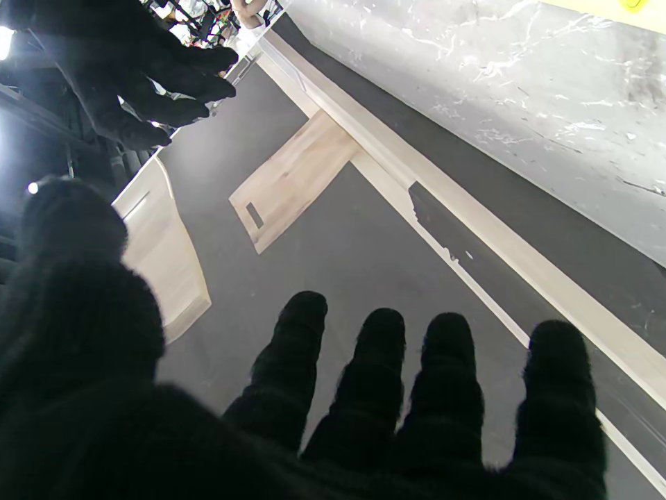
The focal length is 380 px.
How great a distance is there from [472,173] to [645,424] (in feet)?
1.216

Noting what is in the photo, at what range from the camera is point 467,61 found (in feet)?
1.323

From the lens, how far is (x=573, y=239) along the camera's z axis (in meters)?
0.500

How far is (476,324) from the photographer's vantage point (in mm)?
532

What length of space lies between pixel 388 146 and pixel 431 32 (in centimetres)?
29.1

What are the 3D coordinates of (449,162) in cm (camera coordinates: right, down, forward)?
(18.8, -14.3, 62.7)

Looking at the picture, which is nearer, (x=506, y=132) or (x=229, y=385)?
(x=506, y=132)

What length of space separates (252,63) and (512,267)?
2.816ft

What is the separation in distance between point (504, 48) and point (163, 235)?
80.9cm

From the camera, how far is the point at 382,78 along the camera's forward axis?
0.684 m

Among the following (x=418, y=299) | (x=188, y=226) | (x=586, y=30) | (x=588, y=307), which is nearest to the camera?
(x=586, y=30)

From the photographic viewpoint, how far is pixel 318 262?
2.321 ft

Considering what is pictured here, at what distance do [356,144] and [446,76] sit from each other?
28.8 centimetres

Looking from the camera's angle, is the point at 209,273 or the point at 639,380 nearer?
the point at 639,380

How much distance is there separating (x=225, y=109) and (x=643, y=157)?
0.967m

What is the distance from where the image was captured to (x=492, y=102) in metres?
0.436

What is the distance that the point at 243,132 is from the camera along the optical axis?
96.0 cm

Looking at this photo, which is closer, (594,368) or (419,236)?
(594,368)

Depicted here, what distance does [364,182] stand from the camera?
0.706 meters

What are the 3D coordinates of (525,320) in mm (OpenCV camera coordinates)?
(245, 90, 502)

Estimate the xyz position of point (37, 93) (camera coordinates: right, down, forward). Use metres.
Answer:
(-2.288, -1.206, 2.737)

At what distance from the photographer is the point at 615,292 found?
18.16 inches

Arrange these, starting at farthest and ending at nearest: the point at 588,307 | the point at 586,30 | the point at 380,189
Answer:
1. the point at 380,189
2. the point at 588,307
3. the point at 586,30
